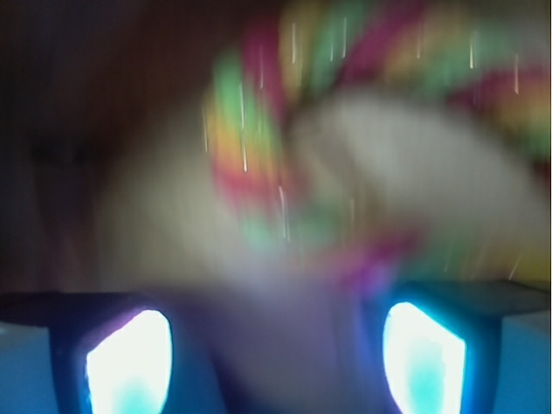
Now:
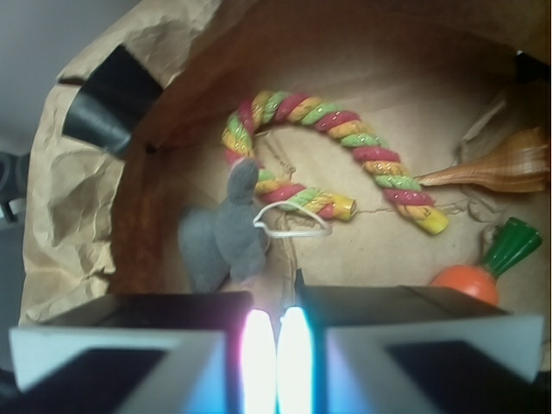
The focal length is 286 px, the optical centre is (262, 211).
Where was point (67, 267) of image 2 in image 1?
out of view
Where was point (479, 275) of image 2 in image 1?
out of view
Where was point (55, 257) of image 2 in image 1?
out of view
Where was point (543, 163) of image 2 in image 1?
out of view
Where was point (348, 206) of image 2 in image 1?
out of view
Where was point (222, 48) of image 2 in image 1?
out of view
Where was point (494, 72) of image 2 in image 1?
out of view
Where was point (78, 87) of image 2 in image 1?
out of view
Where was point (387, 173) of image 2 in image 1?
out of view
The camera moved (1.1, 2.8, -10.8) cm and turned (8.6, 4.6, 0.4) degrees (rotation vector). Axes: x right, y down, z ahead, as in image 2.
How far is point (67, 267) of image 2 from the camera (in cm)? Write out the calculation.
Same point in image 1: out of view, so can't triangulate
Depth: about 9.8 cm
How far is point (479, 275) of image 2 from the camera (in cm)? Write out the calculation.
Same point in image 1: out of view, so can't triangulate
Depth: about 13.3 cm
